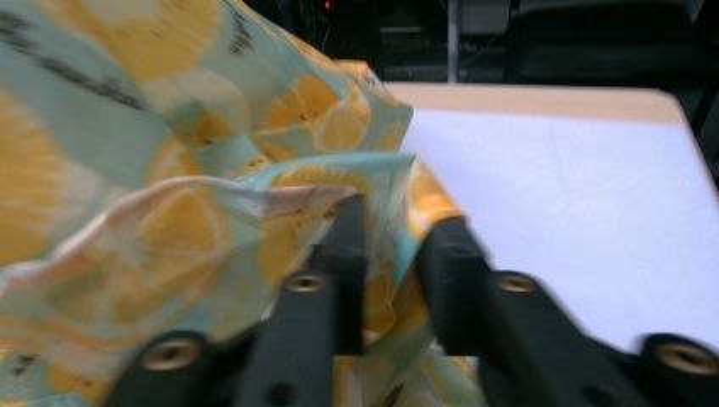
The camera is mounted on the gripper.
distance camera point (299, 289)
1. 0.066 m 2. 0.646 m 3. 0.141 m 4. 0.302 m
1
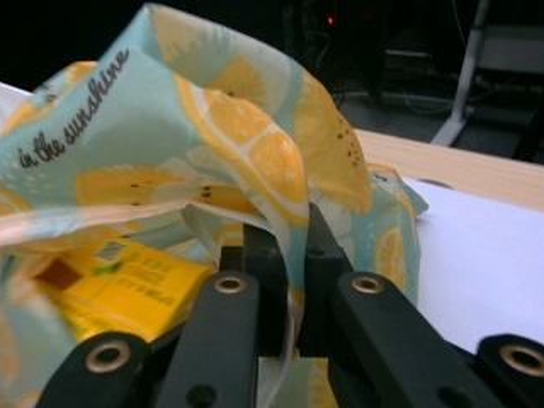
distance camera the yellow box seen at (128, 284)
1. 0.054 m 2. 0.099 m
2
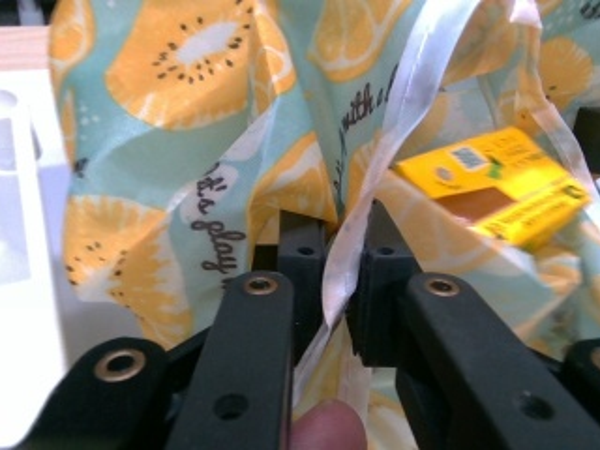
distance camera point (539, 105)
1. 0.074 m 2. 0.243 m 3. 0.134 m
3
